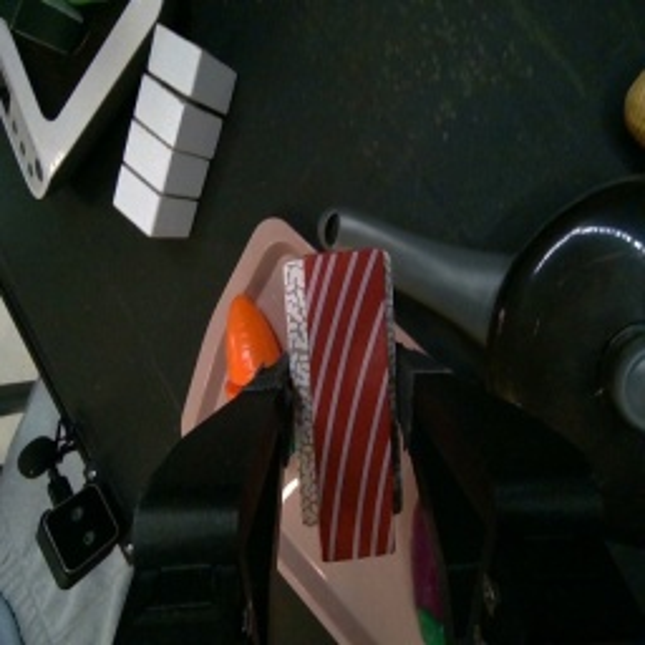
[request] What's the camera depth reading for the spot at 482,245, in centimetres? No need to be exact.
[reply] 20
[request] Of the spot at 233,162 and the spot at 107,343, which has the smaller depth?
[reply] spot at 233,162
[request] Which sits further from the lens, the spot at 605,149 or the spot at 132,326?
[reply] spot at 132,326
[request] I want to know how far the spot at 122,288 is from the camera. Use centimetres. No need to be exact.
[reply] 33
[request] How far is it from the spot at 482,245 over to the spot at 107,343, in centimetres? No need to be exact.
[reply] 30
[request] What's the camera's distance to the spot at 202,283, in centimetres? No need to be exact.
[reply] 29
[request] In three-dimensional space, how far apart are the spot at 233,162 and the spot at 605,149, in centimetres? No need to be exact.
[reply] 21
